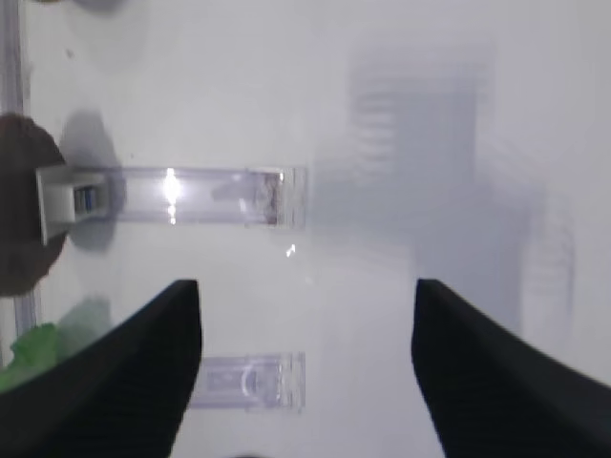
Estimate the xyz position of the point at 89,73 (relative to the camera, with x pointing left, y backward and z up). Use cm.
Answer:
(12.6, -27.1, 8.1)

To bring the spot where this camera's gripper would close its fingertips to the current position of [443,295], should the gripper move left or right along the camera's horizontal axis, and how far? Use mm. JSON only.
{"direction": "right", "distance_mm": 31}

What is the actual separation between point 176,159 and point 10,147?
0.283 ft

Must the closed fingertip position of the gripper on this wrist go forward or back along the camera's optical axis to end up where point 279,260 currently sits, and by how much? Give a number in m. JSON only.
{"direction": "forward", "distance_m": 0.171}

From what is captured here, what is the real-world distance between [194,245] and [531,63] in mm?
230

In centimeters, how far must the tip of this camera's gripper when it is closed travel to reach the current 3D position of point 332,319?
18.5

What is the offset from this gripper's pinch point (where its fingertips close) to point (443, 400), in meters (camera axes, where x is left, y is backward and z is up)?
(-0.029, 0.022, -0.015)

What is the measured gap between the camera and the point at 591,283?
0.30 metres

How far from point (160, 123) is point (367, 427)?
0.781 feet

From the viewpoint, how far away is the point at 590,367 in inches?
12.36

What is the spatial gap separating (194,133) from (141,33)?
0.203 ft

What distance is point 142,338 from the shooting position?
0.09 meters

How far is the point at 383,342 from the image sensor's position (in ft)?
1.00

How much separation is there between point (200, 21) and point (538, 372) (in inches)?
10.07

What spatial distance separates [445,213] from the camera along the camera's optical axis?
0.956ft

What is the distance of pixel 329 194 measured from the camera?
28.7 centimetres

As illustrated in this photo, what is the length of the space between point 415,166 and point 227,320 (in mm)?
153

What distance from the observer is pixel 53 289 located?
293mm

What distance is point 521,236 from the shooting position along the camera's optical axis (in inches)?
11.64

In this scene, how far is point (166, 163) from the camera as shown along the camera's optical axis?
0.28 meters

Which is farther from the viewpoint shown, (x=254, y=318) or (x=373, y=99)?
(x=254, y=318)

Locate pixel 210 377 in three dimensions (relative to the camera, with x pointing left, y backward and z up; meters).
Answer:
(0.064, -0.305, -0.106)

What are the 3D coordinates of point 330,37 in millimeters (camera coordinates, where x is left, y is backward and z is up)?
(-13, -272, 103)

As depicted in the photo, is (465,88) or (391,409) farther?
(391,409)
